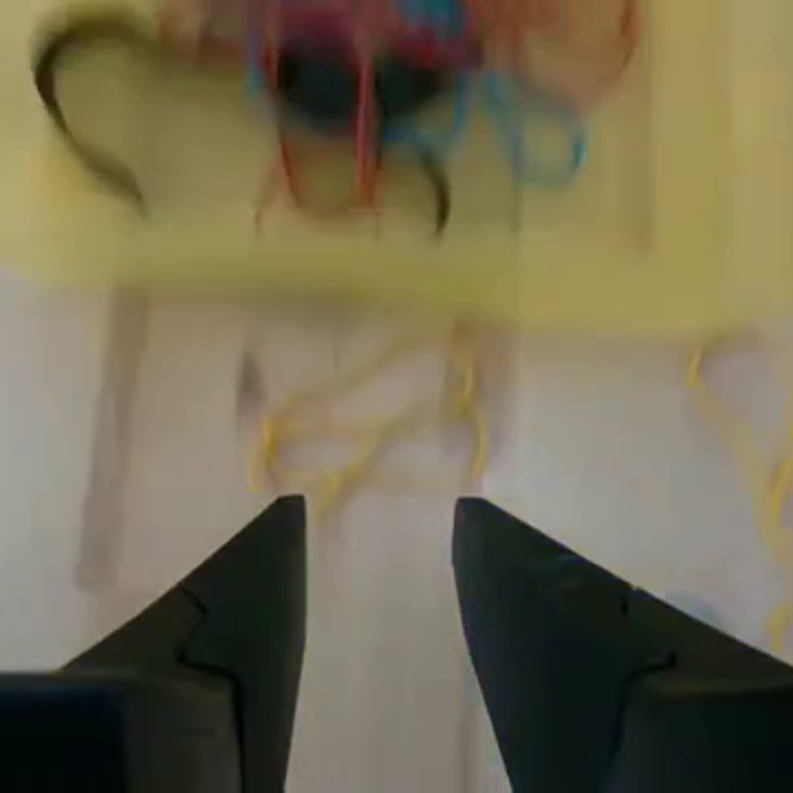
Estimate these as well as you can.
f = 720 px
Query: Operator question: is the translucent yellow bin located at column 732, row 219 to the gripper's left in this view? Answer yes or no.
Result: no
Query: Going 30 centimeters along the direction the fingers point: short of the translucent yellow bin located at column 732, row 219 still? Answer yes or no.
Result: no
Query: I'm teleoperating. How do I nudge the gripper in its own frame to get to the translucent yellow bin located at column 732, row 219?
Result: right 12.4 centimeters / up 3.3 centimeters / forward 14.1 centimeters
